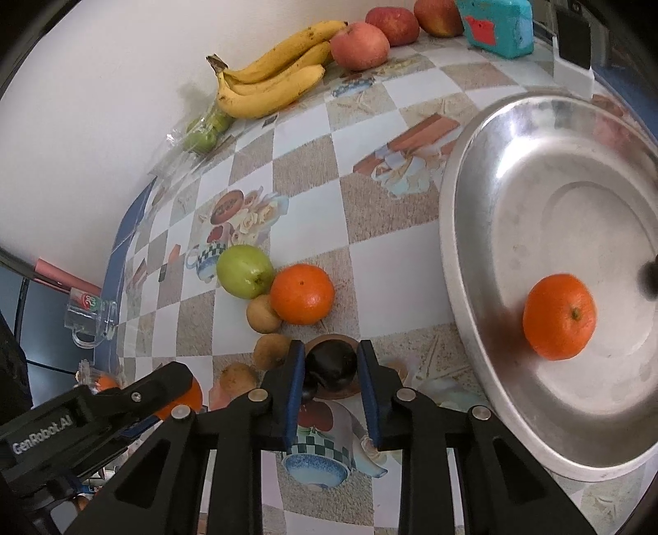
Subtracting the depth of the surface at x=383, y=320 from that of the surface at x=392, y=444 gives -76 mm.
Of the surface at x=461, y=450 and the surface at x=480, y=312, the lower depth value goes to the surface at x=461, y=450.
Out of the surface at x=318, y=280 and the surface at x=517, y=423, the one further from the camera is the surface at x=318, y=280.
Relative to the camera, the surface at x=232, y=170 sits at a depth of 266 mm.
